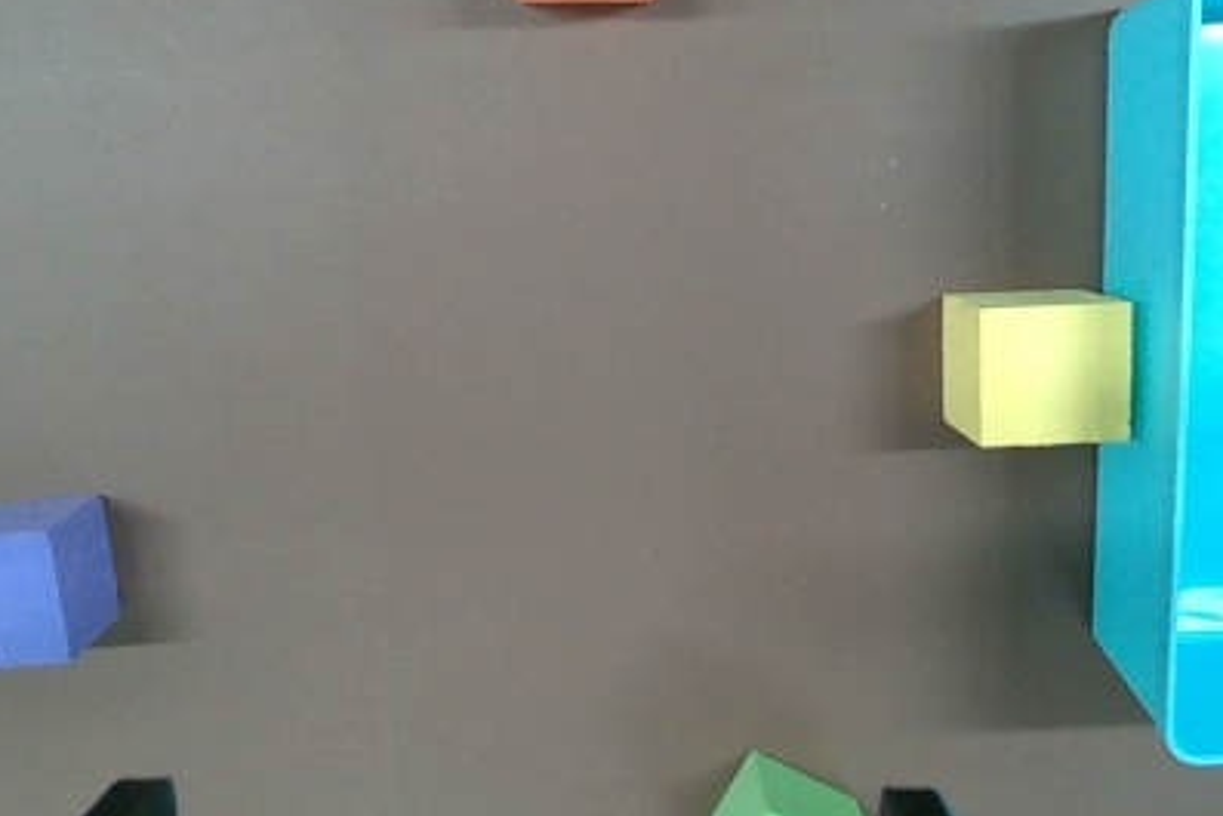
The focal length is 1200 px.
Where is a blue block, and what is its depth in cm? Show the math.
Location: (10, 577)
Endpoints: (3, 507), (26, 662)
Span in the image = √((26 - 3)² + (662 - 507)²) = 157 px
Physical span ≈ 7.0 cm
Depth = focal length · physical span / span in the image = 1200 · 7.0 / 157 = 53.5 cm
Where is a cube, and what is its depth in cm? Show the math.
Location: (1036, 361)
Endpoints: (1038, 294), (1038, 444)
Span in the image = 444 - 294 = 150 px
Physical span ≈ 6.3 cm
Depth = focal length · physical span / span in the image = 1200 · 6.3 / 150 = 50.4 cm
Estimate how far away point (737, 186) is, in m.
0.54
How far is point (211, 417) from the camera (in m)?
0.56
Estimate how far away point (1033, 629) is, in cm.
57.5
